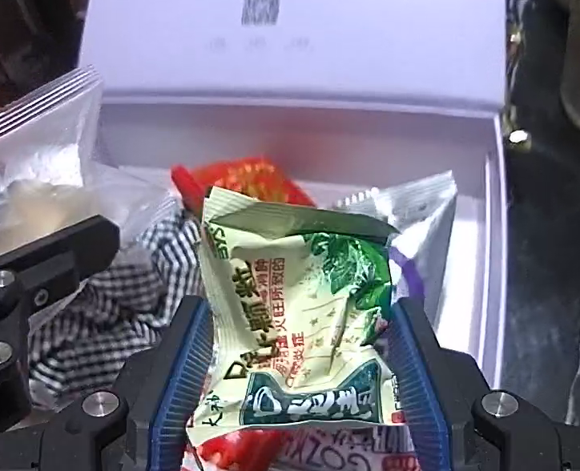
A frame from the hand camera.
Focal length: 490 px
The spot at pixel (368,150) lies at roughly 9 in from the camera.
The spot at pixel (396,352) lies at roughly 4 in from the camera.
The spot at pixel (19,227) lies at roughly 5 in from the camera.
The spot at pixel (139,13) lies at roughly 9 in from the camera.
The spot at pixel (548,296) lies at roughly 8 in from the camera.
